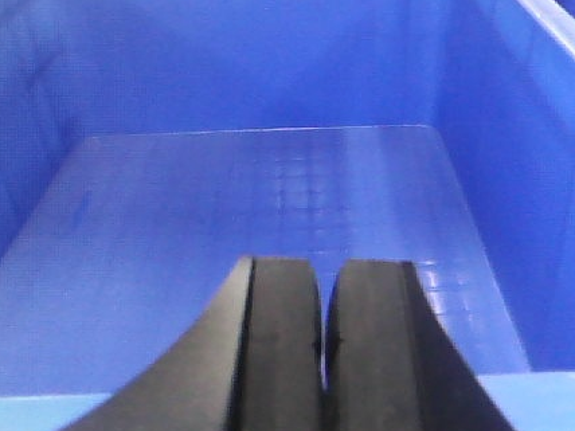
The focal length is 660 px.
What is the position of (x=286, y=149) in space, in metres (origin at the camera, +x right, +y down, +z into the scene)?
(-0.001, -0.052, 0.518)

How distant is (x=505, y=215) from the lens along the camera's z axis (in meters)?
0.36

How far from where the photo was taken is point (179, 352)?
0.302ft

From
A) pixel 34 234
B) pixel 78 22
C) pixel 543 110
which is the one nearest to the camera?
pixel 543 110

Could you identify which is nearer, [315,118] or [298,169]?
[298,169]

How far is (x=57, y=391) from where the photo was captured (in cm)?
34.2

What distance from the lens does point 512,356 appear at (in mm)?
338

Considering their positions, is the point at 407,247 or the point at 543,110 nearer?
the point at 543,110

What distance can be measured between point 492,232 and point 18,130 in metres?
0.31

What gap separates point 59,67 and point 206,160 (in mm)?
130

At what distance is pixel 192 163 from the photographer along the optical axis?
0.51 m

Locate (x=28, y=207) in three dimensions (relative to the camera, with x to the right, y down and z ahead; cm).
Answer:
(-17.8, -0.6, 46.4)

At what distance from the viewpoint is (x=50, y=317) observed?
385mm

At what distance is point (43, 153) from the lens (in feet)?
1.59

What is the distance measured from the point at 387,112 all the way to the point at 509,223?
202 mm

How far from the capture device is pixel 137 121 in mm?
540

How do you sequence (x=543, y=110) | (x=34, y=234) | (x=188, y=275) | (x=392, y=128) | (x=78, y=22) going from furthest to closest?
(x=392, y=128) > (x=78, y=22) > (x=34, y=234) > (x=188, y=275) > (x=543, y=110)

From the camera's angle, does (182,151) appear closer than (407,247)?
No

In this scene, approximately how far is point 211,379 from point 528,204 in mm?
265

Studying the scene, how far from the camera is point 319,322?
10.5 cm

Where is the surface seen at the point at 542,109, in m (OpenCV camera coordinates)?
(0.113, -0.047, 0.289)

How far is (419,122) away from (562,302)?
270 mm

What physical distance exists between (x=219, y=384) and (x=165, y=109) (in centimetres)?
47.0
